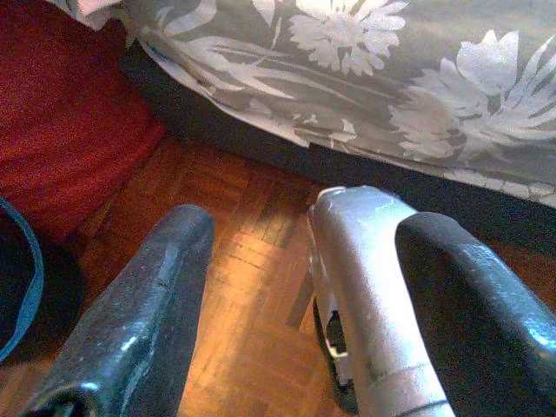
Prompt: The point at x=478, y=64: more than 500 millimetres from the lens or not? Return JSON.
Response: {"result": false}

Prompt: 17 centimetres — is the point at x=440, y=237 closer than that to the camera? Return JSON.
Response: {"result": true}

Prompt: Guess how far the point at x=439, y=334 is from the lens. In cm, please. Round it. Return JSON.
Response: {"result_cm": 8}

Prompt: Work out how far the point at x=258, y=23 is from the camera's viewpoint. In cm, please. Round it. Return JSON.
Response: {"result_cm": 35}

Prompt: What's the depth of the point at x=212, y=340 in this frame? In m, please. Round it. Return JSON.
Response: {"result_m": 0.62}

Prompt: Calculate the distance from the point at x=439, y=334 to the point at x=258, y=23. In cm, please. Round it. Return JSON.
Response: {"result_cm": 35}

